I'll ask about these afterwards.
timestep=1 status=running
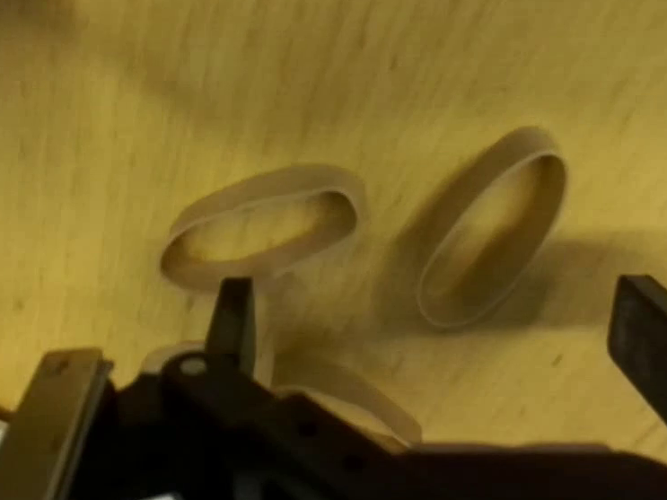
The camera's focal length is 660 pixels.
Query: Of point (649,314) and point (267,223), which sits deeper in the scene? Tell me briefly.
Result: Point (267,223) lies farther out.
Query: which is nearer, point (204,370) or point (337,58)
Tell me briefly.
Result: Pretty sure it's point (204,370).
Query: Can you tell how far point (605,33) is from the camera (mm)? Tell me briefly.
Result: Maybe 141 mm.
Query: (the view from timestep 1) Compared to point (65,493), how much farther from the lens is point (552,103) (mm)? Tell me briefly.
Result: Approximately 65 mm.
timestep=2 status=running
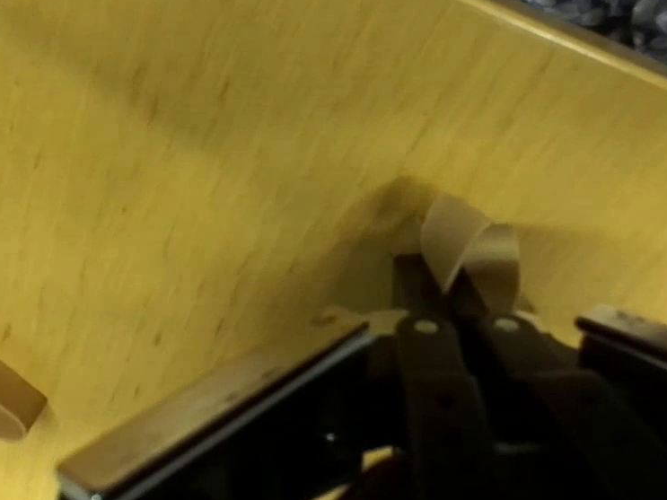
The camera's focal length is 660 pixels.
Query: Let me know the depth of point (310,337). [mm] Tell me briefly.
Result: Maybe 122 mm.
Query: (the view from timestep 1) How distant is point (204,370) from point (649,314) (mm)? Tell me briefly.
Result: I get 96 mm.
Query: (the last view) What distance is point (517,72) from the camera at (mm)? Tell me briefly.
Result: Maybe 154 mm.
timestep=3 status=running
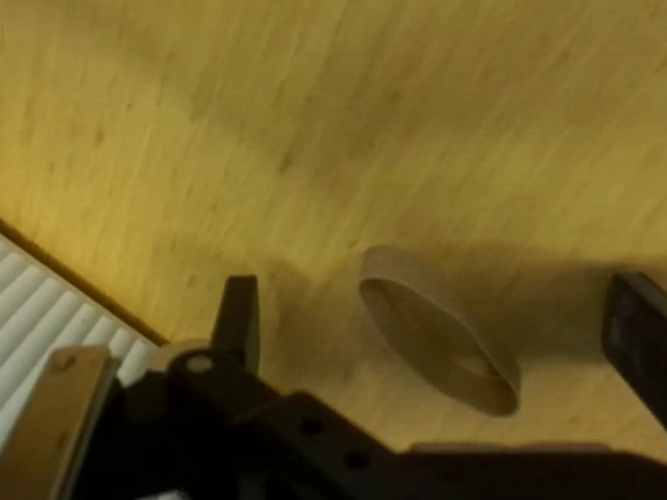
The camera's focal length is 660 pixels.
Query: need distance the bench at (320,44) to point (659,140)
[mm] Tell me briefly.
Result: ~76 mm
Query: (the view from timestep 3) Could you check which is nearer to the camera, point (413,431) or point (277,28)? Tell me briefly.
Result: Point (277,28) is closest.
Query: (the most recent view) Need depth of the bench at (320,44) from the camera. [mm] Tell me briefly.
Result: Maybe 146 mm.
